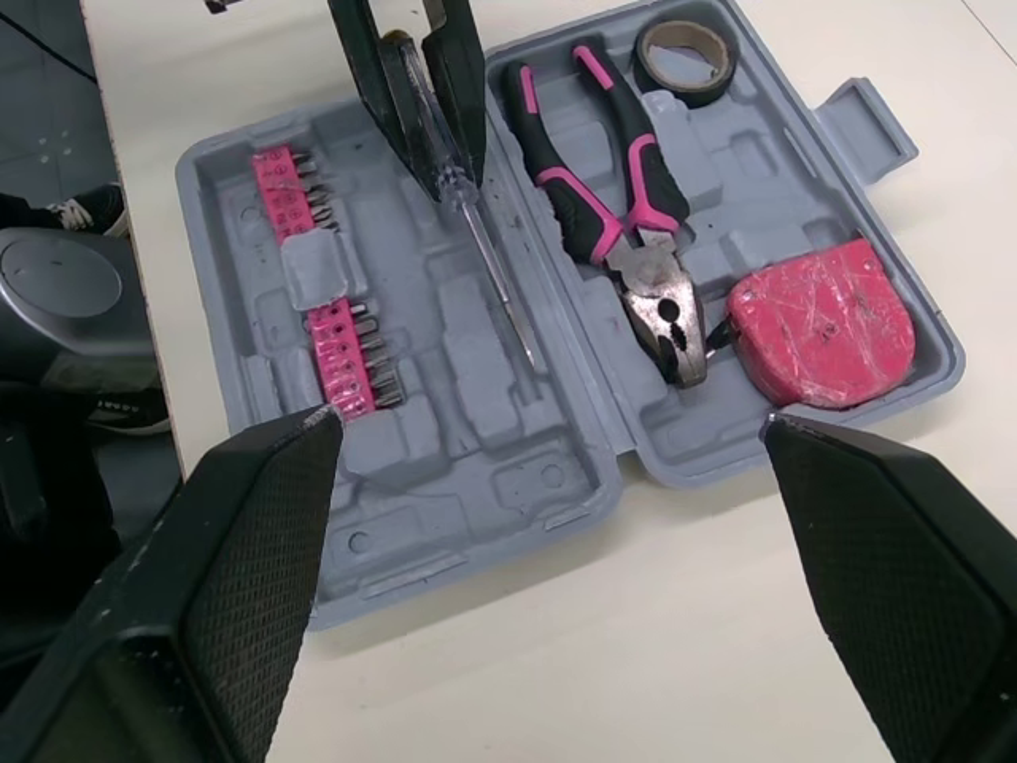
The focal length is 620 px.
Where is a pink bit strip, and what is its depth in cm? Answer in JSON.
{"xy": [339, 360], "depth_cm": 21.8}
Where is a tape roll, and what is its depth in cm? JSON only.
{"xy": [687, 56], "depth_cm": 26.2}
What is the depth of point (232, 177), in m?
0.254
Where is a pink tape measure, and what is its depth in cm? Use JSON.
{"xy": [819, 328], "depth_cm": 21.0}
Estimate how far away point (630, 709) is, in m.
0.197
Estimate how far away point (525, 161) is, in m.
0.244
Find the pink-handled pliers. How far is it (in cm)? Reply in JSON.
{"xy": [655, 183], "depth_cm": 23.0}
